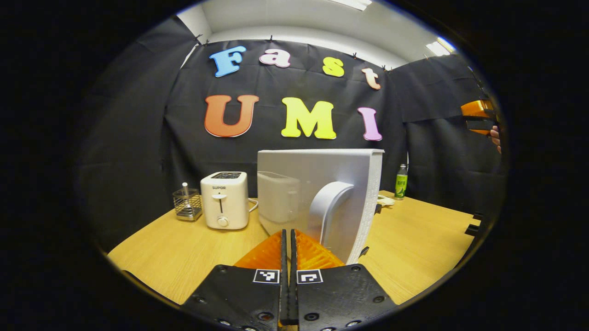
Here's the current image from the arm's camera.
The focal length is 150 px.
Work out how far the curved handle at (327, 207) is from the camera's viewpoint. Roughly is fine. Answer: That's 5 in.
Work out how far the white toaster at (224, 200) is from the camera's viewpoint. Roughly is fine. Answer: That's 13 in.
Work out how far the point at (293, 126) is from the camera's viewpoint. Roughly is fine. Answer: That's 32 in.
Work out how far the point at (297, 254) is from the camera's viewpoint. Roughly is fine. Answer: That's 4 in.
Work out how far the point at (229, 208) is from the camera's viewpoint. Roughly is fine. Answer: That's 13 in.
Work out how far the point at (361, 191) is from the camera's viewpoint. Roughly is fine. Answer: That's 4 in.
